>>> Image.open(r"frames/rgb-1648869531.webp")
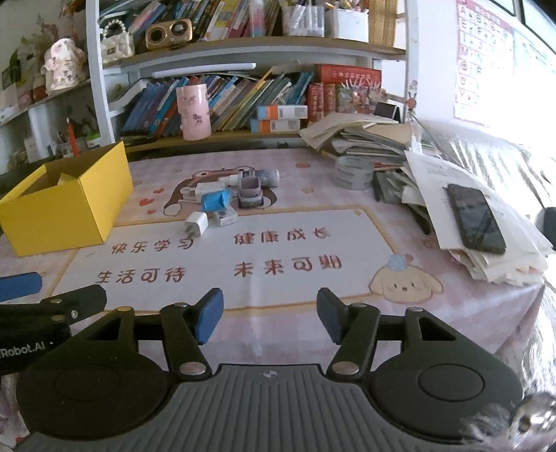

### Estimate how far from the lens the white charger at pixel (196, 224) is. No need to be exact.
36 centimeters

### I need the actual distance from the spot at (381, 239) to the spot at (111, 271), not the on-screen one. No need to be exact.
39 centimeters

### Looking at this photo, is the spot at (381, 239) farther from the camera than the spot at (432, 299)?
Yes

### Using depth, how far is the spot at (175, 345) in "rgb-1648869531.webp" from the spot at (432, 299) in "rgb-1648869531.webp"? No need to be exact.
29 centimeters

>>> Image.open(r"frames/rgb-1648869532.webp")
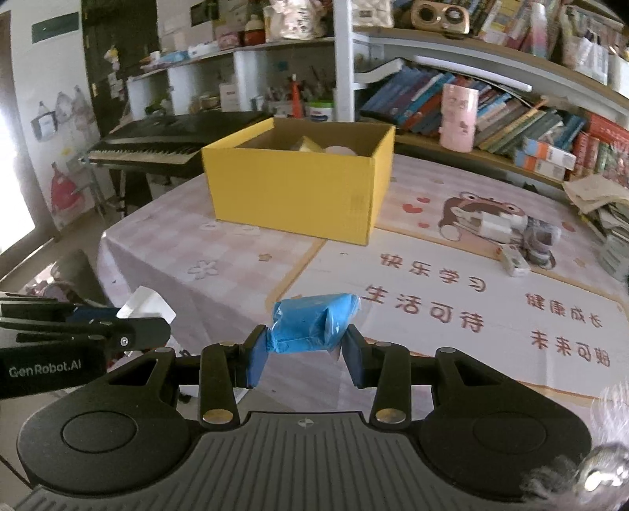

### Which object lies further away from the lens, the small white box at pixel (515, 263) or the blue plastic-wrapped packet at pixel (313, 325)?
The small white box

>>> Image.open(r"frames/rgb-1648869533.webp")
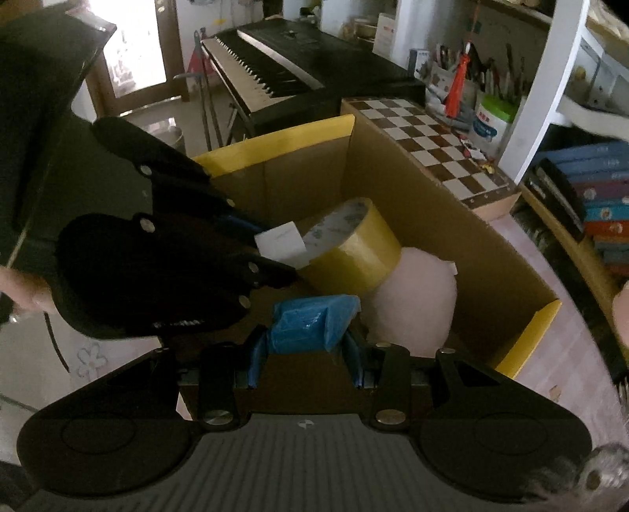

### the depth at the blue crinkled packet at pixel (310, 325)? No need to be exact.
13 centimeters

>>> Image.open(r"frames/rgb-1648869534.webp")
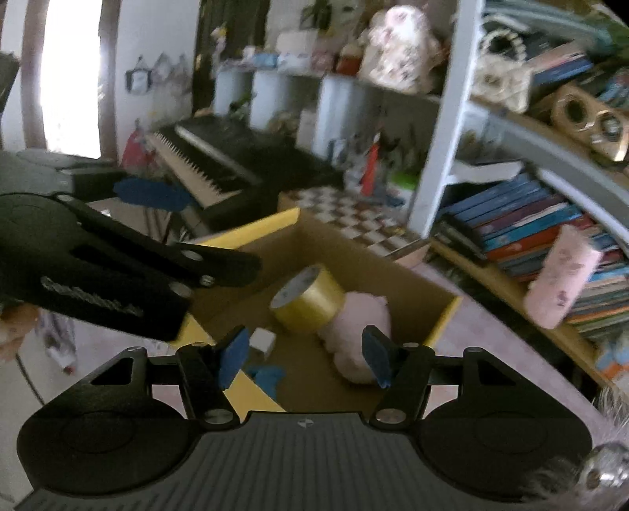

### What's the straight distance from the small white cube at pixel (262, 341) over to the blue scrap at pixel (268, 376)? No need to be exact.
4 centimeters

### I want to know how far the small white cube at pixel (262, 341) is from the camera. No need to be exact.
31 centimeters

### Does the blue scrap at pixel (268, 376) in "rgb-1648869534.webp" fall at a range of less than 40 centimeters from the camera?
Yes

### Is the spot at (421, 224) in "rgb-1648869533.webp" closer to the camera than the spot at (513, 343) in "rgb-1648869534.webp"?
Yes

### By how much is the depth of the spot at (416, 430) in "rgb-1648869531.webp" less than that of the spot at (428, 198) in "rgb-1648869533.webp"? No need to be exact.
18 centimeters

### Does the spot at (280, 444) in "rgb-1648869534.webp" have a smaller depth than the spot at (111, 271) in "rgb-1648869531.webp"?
Yes

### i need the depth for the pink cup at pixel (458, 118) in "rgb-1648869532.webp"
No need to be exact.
55 centimeters

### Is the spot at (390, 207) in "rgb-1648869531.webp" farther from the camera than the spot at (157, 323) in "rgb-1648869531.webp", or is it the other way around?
The spot at (390, 207) in "rgb-1648869531.webp"

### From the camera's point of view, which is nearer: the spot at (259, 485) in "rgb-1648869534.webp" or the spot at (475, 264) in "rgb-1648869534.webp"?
The spot at (259, 485) in "rgb-1648869534.webp"

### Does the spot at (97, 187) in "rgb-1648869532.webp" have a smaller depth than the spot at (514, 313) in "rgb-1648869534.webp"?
No

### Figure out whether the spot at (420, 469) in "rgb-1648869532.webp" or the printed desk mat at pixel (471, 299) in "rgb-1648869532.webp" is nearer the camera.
The spot at (420, 469) in "rgb-1648869532.webp"

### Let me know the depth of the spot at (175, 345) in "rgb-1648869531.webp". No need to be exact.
7 centimeters

